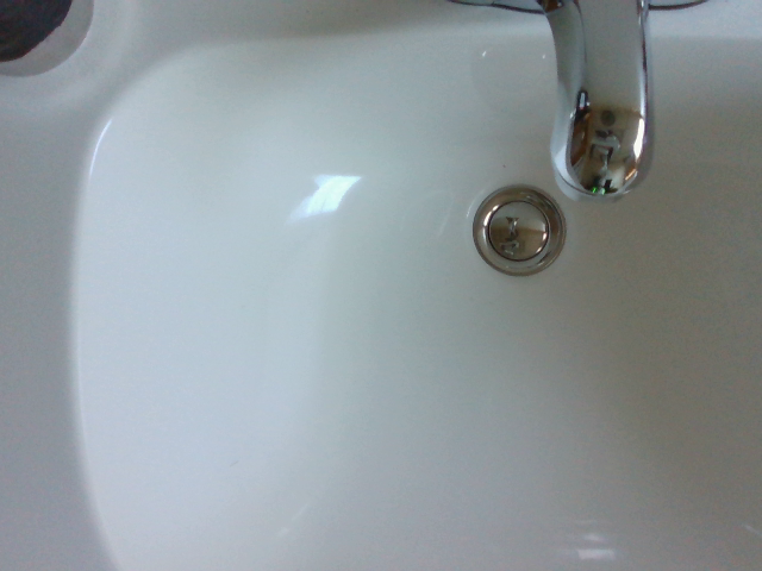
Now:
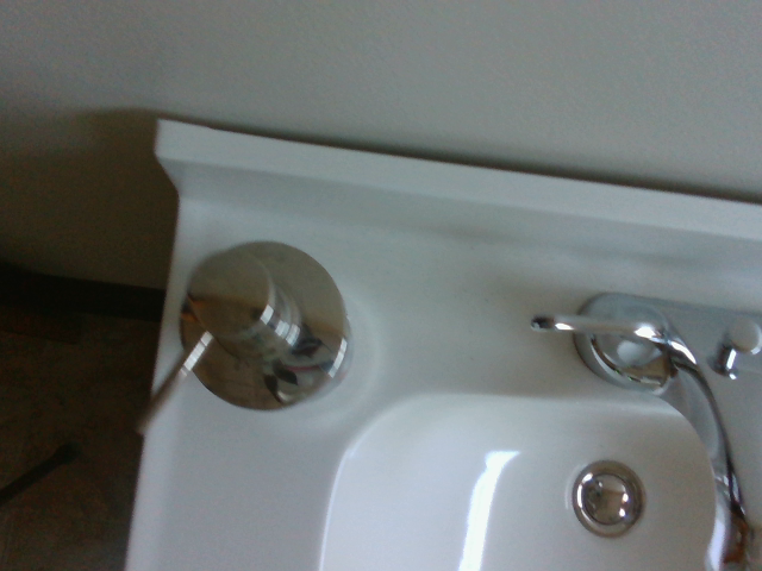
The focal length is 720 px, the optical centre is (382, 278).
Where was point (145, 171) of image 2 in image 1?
out of view
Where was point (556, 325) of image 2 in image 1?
out of view
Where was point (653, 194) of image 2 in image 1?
out of view
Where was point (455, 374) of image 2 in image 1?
[234, 15]
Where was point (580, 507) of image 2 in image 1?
[486, 245]
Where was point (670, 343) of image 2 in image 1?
out of view
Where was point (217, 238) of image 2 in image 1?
out of view
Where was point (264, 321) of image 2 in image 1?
out of view
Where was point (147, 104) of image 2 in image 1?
out of view
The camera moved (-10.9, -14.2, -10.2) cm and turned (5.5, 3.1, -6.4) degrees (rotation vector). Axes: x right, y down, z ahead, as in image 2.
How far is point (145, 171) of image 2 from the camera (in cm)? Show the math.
Same point in image 1: out of view, so can't triangulate
Depth by eye ≈ 49.2 cm
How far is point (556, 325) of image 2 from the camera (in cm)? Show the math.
Same point in image 1: out of view, so can't triangulate
Depth by eye ≈ 33.7 cm
